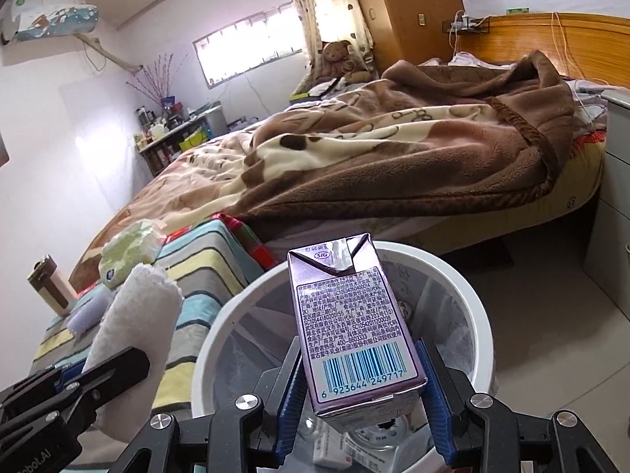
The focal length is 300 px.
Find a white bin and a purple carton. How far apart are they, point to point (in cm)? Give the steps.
White bin: at (252, 331), depth ≈ 27.8 cm
Purple carton: at (365, 373), depth ≈ 8.7 cm
Offset in the image plane ≈ 11.1 cm
Depth offset = 27.8 - 8.7 = 19.1 cm
Distance = √(offset in the image plane² + depth offset²) = √(11.1² + 19.1²) = 22.1 cm
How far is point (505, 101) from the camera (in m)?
0.588
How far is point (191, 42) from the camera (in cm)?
169.9
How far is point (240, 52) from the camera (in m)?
1.915
